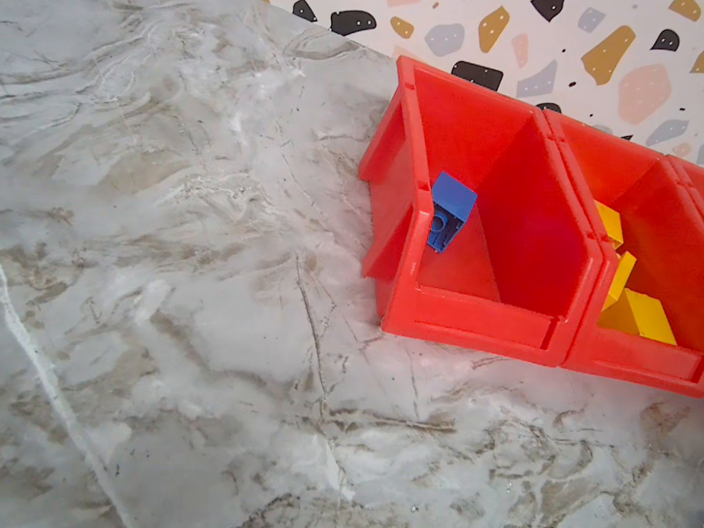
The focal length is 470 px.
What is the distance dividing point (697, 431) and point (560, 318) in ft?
0.541

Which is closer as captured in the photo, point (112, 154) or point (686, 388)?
point (112, 154)

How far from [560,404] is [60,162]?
1.145ft

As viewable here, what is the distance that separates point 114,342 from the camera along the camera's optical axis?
227mm

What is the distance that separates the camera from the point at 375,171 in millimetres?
360

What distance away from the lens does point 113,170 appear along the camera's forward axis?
290 mm

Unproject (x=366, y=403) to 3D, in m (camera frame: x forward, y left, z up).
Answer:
(0.265, -0.007, -0.075)

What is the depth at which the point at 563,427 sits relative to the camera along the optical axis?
0.312 m

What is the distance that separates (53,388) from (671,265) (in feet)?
1.362

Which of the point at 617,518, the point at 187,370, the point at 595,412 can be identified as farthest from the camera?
the point at 595,412

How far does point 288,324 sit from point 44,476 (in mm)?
140

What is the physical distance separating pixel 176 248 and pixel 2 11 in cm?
22.5

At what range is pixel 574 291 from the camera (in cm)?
29.4

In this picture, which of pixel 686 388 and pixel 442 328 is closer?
pixel 442 328

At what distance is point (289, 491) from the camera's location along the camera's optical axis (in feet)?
0.723

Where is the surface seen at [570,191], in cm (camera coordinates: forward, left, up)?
(32.3, -13.8, 4.2)

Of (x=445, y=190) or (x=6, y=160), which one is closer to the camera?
(x=6, y=160)

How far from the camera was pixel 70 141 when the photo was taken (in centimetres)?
29.0

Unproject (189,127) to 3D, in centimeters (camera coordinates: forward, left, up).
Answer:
(33.8, 11.8, 9.0)

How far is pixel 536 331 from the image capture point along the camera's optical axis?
295 mm

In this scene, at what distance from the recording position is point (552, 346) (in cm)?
29.5

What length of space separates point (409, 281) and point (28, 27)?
32.1 cm

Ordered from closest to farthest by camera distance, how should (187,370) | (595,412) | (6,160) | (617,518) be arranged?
1. (187,370)
2. (6,160)
3. (617,518)
4. (595,412)
